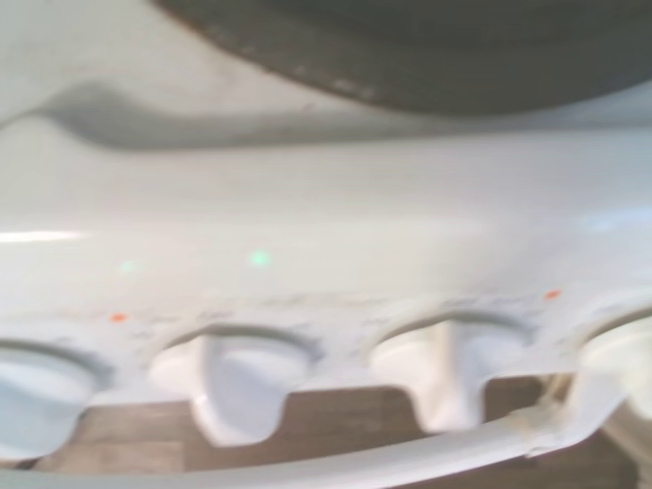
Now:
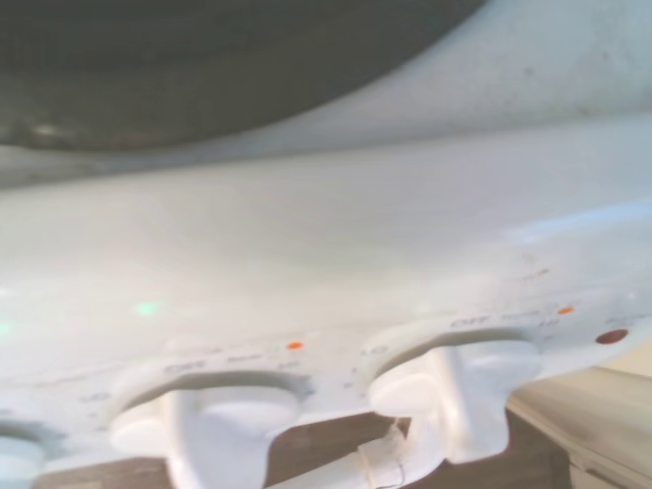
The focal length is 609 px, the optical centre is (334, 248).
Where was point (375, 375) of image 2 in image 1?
[590, 335]
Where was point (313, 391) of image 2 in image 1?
[532, 343]
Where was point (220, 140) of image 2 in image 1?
[536, 117]
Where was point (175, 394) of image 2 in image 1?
[448, 325]
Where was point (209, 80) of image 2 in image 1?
[537, 69]
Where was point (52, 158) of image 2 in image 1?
[403, 123]
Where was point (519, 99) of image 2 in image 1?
out of view
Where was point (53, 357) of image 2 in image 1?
[378, 280]
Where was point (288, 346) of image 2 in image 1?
[546, 295]
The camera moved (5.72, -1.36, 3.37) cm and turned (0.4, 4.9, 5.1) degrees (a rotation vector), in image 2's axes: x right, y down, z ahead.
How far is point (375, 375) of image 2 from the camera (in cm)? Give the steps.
Same point in image 1: (590, 335)
Lens distortion: small
Without the rotation = (590, 335) rotated by (-0.4, -4.9, -5.1) degrees = (538, 316)
Disparity in x = 538 − 375 = 163 px
Pixels from centre = 538 − 334 = 204 px
Depth = (focal length × move right − pixels from centre × move ahead) ÷ disparity = (609 × 5.72 − 204 × 3.37) ÷ 163 = (3483.48 − 687.48) ÷ 163 = 2796 ÷ 163 = 17.2 cm
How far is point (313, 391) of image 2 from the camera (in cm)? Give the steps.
Same point in image 1: (532, 343)
Lens distortion: small
Without the rotation = (532, 343) rotated by (-0.4, -4.9, -5.1) degrees = (484, 330)
Disparity in x = 484 − 313 = 171 px
Pixels from centre = 484 − 334 = 150 px
Depth = (focal length × move right − pixels from centre × move ahead) ÷ disparity = (609 × 5.72 − 150 × 3.37) ÷ 171 = (3483.48 − 505.5) ÷ 171 = 2977.98 ÷ 171 = 17.4 cm
